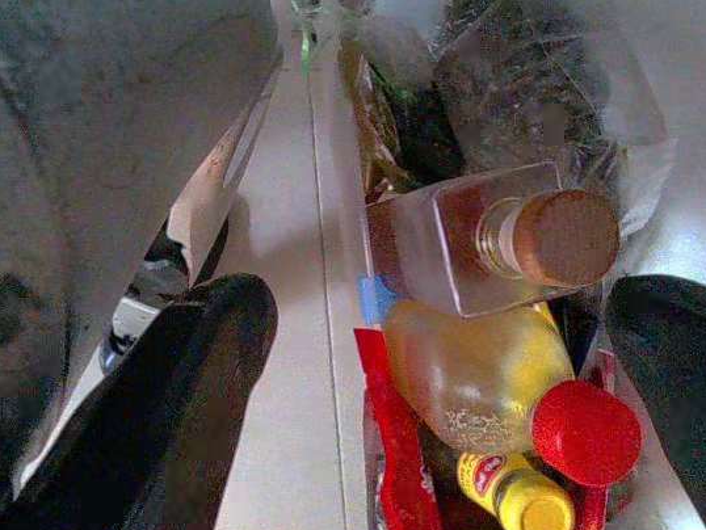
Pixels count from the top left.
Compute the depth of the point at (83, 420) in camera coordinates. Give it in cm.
The point at (83, 420) sits 6.3 cm from the camera.
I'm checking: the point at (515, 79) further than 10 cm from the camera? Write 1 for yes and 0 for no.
1
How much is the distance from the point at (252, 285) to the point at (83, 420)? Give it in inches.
The real-world distance between the point at (252, 285) and the point at (83, 420) is approximately 1.4 in.
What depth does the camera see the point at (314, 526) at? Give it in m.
The point at (314, 526) sits 0.668 m from the camera.
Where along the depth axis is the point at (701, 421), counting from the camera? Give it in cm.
The point at (701, 421) appears at a camera distance of 8.0 cm.
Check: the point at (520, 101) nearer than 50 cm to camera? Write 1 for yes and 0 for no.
1
